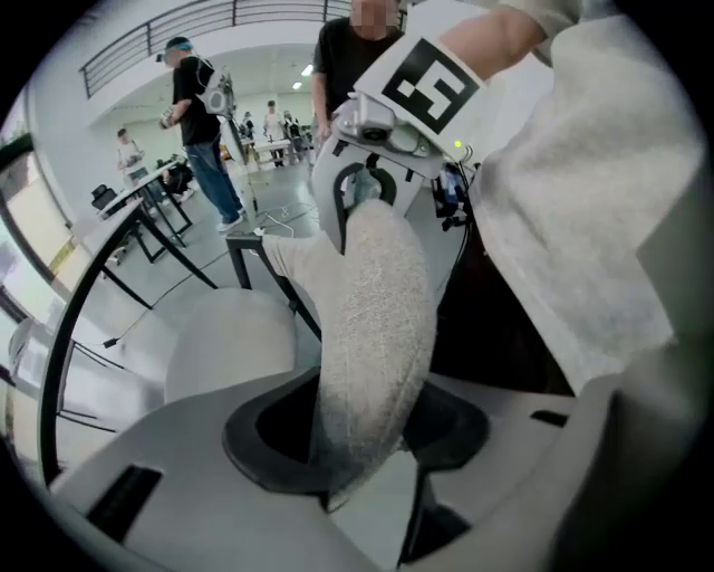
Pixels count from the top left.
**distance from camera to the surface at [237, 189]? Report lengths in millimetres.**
2142 millimetres

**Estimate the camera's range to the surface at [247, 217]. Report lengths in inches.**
62.3 inches

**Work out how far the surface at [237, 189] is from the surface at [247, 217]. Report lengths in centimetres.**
120.2 centimetres

